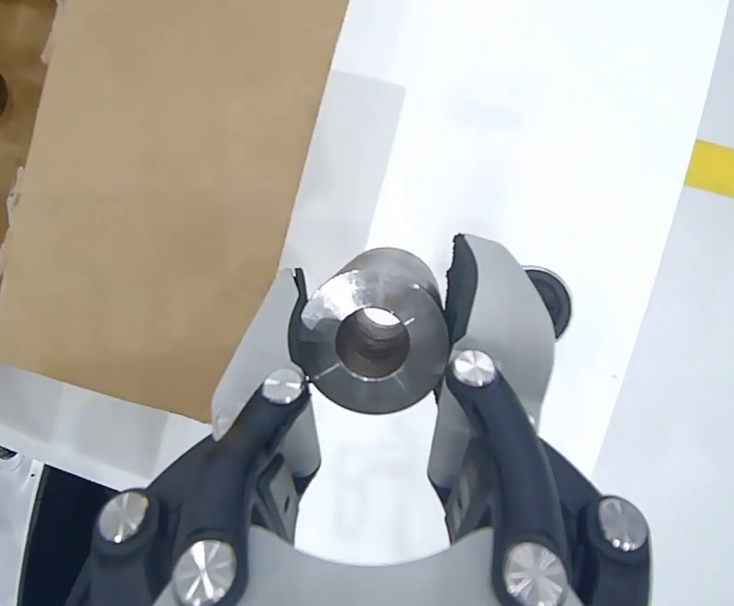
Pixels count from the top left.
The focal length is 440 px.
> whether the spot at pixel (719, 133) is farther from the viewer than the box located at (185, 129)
Yes.
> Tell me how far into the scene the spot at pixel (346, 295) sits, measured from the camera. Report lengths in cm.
~10.4 cm.
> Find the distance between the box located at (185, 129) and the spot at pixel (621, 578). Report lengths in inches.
~7.9 in.
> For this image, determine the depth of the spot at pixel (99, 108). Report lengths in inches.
~7.2 in.
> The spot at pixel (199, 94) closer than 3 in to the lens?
No.
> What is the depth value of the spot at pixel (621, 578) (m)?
~0.066 m.
